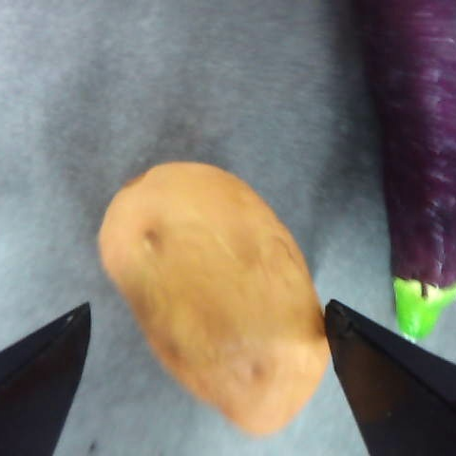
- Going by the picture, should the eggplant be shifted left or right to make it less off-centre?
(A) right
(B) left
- (B) left
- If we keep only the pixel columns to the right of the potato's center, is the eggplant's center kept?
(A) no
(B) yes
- (B) yes
